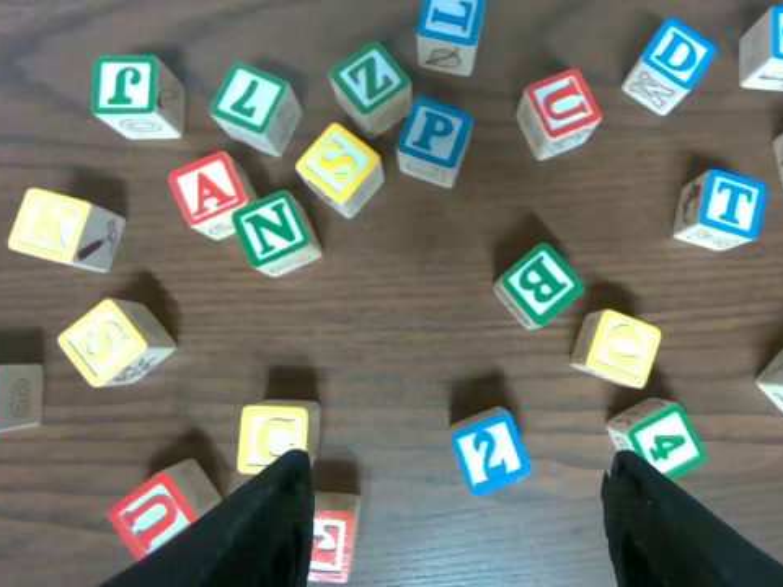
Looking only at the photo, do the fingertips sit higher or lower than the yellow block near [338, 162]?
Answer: In the photo, the fingertips appear lower than the yellow block near [338, 162].
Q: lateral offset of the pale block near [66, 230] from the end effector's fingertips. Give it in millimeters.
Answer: Just about 179 mm left.
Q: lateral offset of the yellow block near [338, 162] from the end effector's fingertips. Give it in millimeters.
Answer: Just about 55 mm left.
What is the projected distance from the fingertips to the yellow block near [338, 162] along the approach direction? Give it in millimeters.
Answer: 183 mm along the approach axis.
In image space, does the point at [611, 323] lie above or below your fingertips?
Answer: The point at [611, 323] appears above the fingertips in the camera image.
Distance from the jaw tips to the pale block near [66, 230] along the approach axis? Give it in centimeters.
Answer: 15.8 cm or so.
